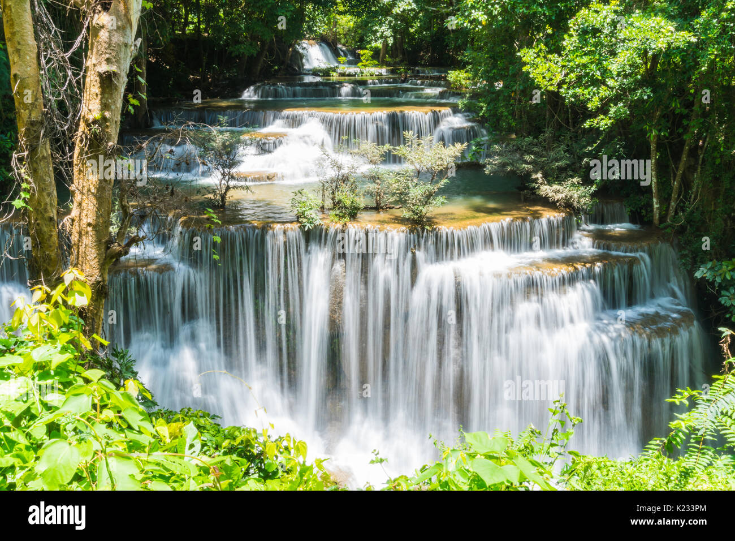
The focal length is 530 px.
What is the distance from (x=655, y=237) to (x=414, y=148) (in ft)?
15.7

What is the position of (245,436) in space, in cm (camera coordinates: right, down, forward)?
(-60, 81, 257)

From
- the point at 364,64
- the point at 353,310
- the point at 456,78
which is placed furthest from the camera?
the point at 364,64

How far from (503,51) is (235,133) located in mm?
6453

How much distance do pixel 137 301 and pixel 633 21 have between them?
902cm

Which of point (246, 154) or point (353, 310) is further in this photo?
point (246, 154)

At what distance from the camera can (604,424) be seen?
27.9 ft

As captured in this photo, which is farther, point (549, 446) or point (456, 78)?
point (456, 78)

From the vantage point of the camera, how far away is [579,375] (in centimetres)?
852

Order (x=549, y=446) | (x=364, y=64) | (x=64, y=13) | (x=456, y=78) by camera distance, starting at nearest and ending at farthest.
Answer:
(x=549, y=446), (x=64, y=13), (x=456, y=78), (x=364, y=64)

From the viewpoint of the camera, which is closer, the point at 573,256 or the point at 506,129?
the point at 573,256

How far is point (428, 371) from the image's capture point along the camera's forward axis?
8.59 meters

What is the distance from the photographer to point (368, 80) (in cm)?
2142

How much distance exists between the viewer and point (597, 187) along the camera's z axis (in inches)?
413

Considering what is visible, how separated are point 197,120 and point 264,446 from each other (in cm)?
1360

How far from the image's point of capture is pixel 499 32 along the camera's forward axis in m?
12.1

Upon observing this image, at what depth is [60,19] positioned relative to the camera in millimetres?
10836

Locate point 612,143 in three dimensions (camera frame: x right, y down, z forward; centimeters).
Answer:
(483, -250, 1037)

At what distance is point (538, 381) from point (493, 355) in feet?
2.76

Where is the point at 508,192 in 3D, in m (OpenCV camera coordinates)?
(3.18, -1.75, 11.84)

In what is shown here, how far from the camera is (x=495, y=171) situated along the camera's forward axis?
11078 mm

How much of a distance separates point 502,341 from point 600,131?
6031mm

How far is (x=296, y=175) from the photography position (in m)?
12.6
